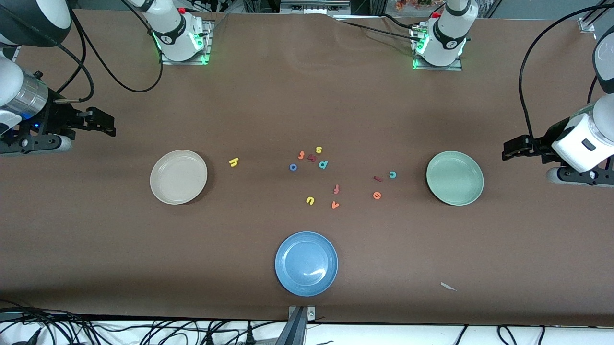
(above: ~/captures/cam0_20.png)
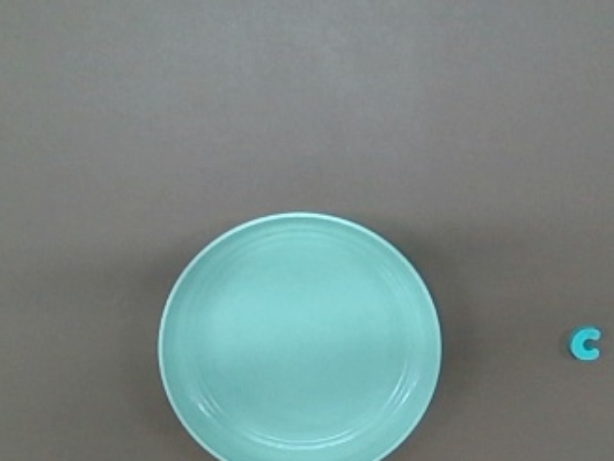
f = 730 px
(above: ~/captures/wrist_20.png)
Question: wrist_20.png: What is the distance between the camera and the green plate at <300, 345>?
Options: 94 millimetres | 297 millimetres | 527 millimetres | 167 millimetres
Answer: 527 millimetres

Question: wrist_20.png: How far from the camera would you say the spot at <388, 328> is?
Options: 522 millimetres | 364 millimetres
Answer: 522 millimetres

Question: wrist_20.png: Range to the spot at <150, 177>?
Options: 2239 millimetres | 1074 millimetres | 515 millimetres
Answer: 515 millimetres

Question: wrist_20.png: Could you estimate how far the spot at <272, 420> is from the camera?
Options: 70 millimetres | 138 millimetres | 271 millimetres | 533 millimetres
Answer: 533 millimetres

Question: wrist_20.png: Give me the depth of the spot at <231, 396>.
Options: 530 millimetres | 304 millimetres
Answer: 530 millimetres

